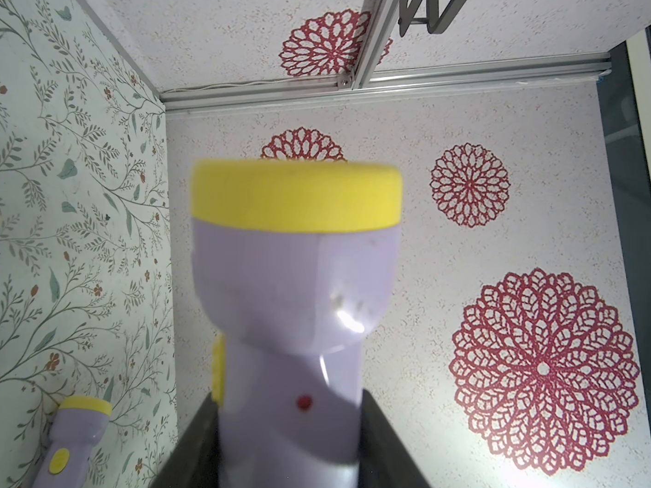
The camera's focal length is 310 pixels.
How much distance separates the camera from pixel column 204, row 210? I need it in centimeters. 6.1 centimeters
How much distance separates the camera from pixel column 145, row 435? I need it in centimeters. 42.4 centimeters
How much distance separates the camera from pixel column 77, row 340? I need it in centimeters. 29.6 centimeters
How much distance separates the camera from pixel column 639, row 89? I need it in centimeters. 171.2 centimeters
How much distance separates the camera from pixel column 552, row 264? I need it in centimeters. 72.1 centimeters
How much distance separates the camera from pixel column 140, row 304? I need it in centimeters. 42.7 centimeters
